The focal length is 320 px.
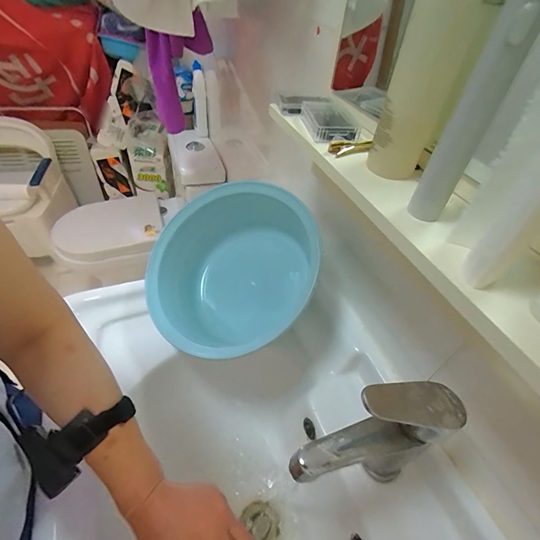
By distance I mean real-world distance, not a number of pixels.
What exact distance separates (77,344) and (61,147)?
1.903 m

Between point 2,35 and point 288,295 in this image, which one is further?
point 2,35

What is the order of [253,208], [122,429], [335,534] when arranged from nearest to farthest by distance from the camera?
[122,429]
[335,534]
[253,208]

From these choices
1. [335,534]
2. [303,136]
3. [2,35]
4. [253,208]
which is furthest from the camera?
[2,35]

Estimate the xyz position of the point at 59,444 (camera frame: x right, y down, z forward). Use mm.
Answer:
(-209, 173, 314)

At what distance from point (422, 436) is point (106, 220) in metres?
1.935

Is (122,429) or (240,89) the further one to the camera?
(240,89)

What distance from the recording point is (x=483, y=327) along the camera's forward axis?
197 millimetres

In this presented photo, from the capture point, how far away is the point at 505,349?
18.8cm

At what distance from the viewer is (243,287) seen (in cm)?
57.1

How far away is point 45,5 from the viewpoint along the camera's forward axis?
1621mm

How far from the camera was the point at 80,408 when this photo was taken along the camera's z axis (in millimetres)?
314

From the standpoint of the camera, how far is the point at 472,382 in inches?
13.70

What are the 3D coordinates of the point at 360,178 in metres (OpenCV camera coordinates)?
(0.088, -0.089, 0.307)

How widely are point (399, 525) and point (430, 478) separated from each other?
0.215 feet

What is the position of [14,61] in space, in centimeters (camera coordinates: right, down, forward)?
(-131.6, -107.3, 162.3)

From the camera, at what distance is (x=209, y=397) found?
0.533m

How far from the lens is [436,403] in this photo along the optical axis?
0.279 meters

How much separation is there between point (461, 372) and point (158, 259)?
1.486 feet

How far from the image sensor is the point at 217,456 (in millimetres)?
503

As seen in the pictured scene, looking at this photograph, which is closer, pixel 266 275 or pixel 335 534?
pixel 335 534

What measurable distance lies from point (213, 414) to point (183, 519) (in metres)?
0.223

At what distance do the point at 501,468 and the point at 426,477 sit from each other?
9.1 cm
